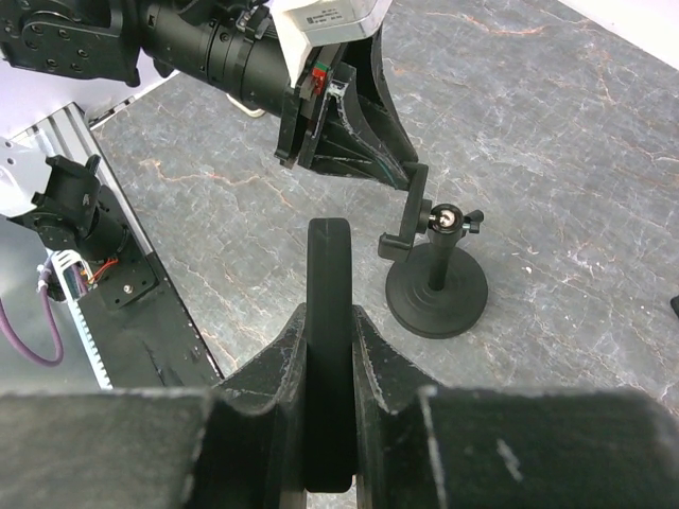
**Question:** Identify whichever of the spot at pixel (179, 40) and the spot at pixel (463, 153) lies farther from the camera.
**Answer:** The spot at pixel (463, 153).

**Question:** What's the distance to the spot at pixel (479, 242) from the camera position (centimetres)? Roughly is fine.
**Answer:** Roughly 49 cm.

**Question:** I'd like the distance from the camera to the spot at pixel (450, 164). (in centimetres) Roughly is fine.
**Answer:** Roughly 54 cm.

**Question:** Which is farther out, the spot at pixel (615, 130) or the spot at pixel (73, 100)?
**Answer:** The spot at pixel (73, 100).

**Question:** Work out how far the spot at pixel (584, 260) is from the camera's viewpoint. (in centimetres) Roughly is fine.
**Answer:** Roughly 46 cm.

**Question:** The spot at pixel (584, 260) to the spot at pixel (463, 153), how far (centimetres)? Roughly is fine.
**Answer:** Roughly 20 cm.

